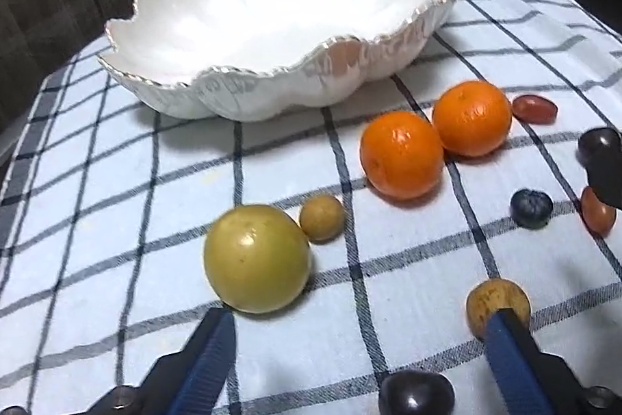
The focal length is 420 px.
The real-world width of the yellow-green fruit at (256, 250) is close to 2 inches.
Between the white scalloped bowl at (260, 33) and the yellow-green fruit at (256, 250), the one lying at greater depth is the white scalloped bowl.
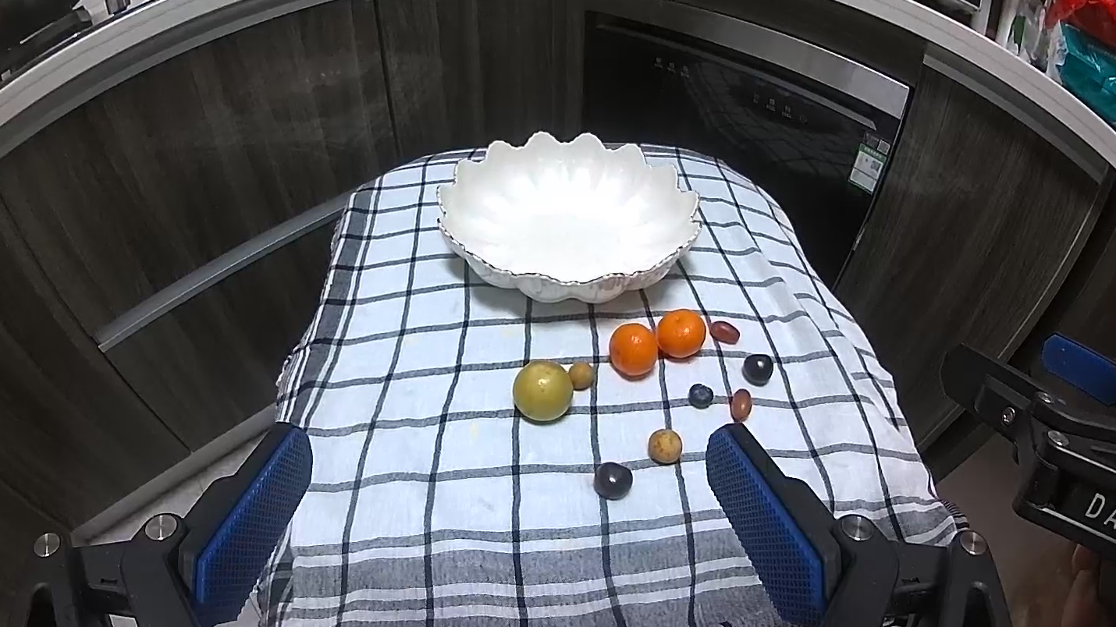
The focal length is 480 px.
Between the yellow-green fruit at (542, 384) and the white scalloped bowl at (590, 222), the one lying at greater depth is the white scalloped bowl.
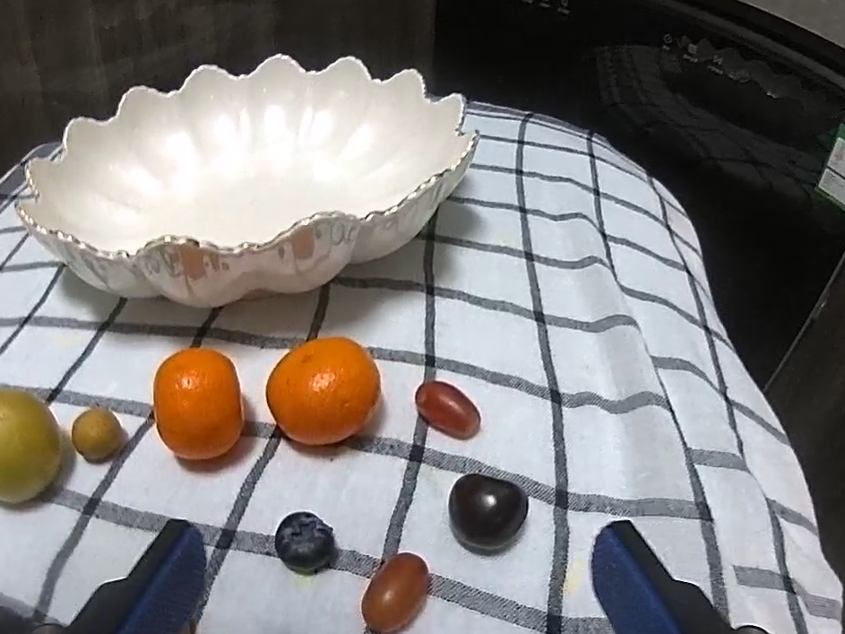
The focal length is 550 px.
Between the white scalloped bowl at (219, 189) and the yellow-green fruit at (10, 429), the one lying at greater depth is the white scalloped bowl.
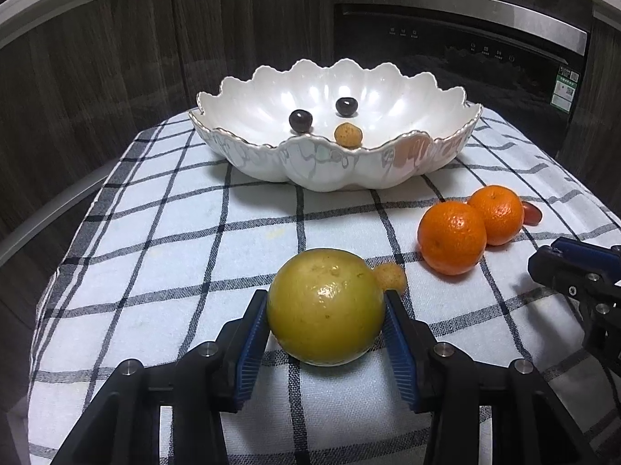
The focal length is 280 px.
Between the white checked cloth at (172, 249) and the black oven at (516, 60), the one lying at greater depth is the black oven.
